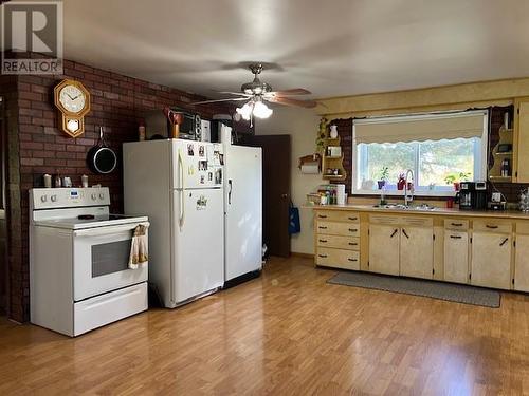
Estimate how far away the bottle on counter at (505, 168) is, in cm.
435.5
